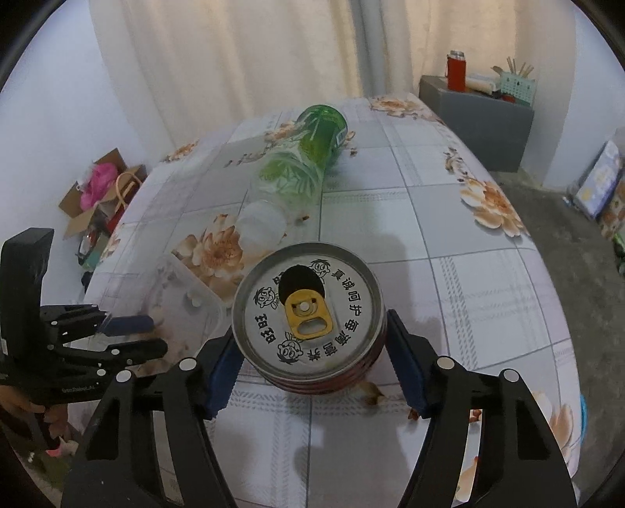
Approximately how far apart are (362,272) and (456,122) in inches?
37.11

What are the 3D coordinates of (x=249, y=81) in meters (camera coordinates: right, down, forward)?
(-0.291, -0.737, 0.766)

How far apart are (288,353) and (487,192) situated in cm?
24.0

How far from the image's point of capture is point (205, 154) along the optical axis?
347 millimetres

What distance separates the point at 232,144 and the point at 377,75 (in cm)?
78.4

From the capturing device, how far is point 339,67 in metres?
0.746

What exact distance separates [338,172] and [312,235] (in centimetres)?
9.4

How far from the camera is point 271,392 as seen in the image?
13.1 centimetres

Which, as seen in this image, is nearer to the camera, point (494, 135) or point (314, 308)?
point (314, 308)

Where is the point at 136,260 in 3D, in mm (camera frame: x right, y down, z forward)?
(-212, 2, 221)

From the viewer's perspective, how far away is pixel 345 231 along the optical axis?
19.8cm

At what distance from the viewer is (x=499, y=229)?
168 mm

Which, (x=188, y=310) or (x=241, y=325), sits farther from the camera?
(x=188, y=310)

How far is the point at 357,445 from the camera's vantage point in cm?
10.5

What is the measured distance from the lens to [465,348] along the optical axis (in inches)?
4.88

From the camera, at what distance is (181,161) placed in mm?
354

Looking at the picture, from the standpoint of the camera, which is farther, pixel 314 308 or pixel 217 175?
pixel 217 175

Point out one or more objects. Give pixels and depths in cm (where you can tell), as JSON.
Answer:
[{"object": "can", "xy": [309, 313], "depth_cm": 9.3}, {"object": "grey cabinet", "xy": [477, 117], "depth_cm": 67.0}, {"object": "red flask", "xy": [456, 70]}]
